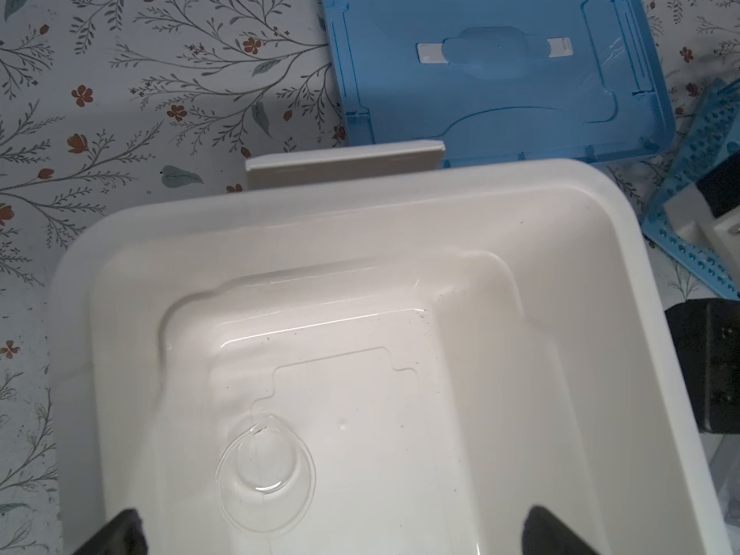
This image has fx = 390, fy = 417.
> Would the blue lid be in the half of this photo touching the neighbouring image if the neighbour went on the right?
Yes.
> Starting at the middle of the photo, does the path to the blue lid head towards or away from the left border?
Away from.
